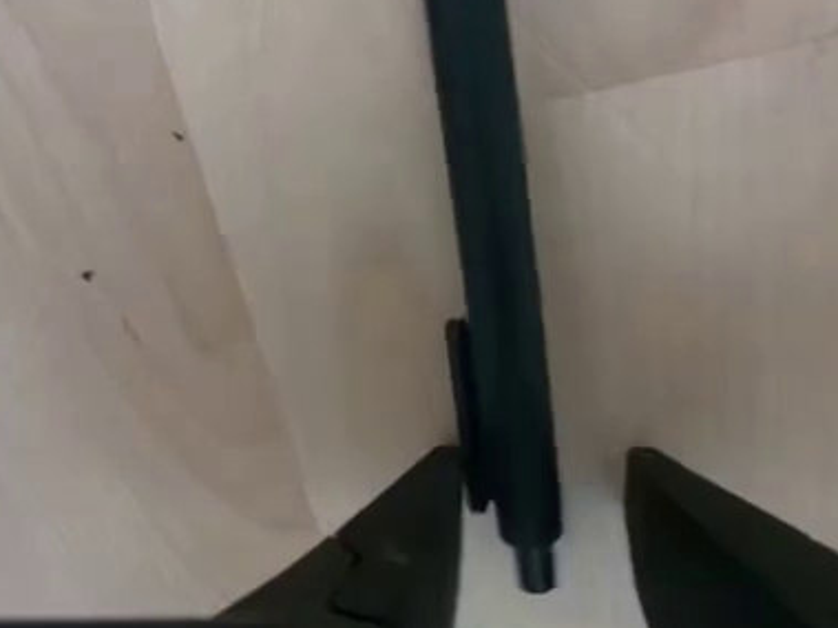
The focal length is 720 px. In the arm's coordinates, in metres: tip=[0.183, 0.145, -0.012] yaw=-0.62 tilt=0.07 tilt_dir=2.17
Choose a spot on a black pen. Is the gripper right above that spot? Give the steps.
Black pen: pixel (491, 262)
Where the gripper would land: (541, 475)
Offset right in the image ≈ -0.008 m
Offset up in the image ≈ 0.034 m
Image right, in the arm's axes = (cos(yaw), sin(yaw)) = (cos(-0.62), sin(-0.62)) = (0.814, -0.581)
Image up, in the arm's axes = (-sin(yaw), cos(yaw)) = (0.581, 0.814)
Move = offset right × image right + offset up × image up = -0.008 × (0.814, -0.581) + 0.034 × (0.581, 0.814) = (0.013, 0.032) m
Goal = tip + move = (0.183, 0.145) + (0.013, 0.032) = (0.196, 0.177) m
Length of the move = √(0.013² + 0.032²) = 0.035 m
Lined up (within 0.02 m)? 0.035 ≥ 0.02, so no
